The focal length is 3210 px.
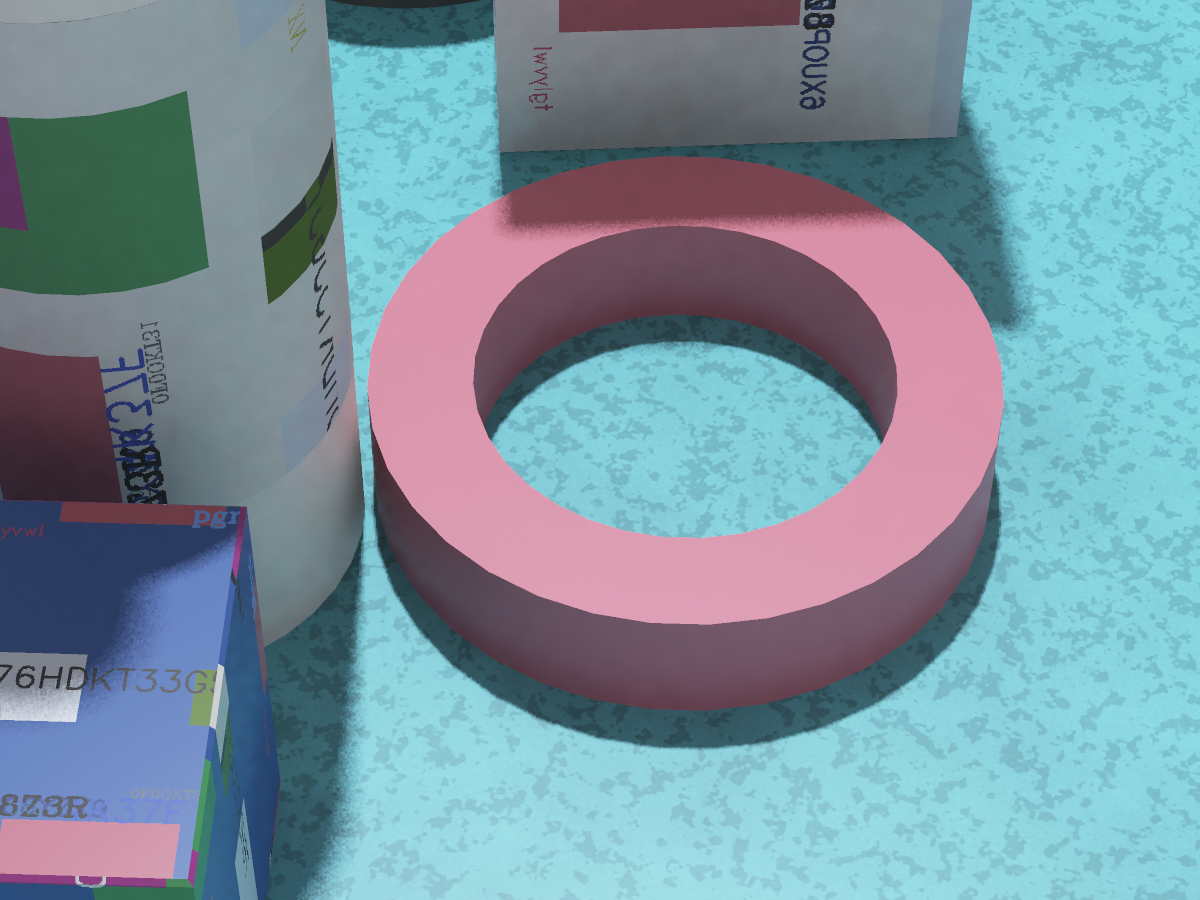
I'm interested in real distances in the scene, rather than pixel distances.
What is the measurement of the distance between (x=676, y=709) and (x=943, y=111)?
6.07 inches

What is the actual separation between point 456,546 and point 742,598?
0.050 m

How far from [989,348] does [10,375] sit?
7.07 inches

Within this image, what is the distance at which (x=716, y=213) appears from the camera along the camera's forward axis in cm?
60.2

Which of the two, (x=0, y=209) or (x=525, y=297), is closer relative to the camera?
(x=0, y=209)

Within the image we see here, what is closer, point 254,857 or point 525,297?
point 254,857

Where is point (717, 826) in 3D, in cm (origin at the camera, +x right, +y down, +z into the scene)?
(2.0, 6.3, 54.0)

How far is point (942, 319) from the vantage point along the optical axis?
584 millimetres

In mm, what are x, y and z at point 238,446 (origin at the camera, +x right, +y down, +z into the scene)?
(-59, -1, 524)

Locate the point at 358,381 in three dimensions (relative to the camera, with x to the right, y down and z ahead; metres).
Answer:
(-0.046, -0.013, 0.607)

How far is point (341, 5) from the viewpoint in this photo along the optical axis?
0.678 meters

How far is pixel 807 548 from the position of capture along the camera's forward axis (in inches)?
21.60

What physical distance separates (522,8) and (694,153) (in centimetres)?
5.1

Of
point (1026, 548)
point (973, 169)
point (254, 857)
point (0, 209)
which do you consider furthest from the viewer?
point (973, 169)

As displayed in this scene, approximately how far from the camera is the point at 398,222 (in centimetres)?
63.5

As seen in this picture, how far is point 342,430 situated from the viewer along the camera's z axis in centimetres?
55.2

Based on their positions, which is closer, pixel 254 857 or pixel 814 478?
pixel 254 857

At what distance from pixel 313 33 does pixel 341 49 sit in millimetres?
183

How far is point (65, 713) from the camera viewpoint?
18.25 inches

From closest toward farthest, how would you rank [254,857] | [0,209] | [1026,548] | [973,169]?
1. [0,209]
2. [254,857]
3. [1026,548]
4. [973,169]

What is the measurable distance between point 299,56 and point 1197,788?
7.76 inches

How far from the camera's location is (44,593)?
0.478 metres

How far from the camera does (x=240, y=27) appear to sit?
465mm
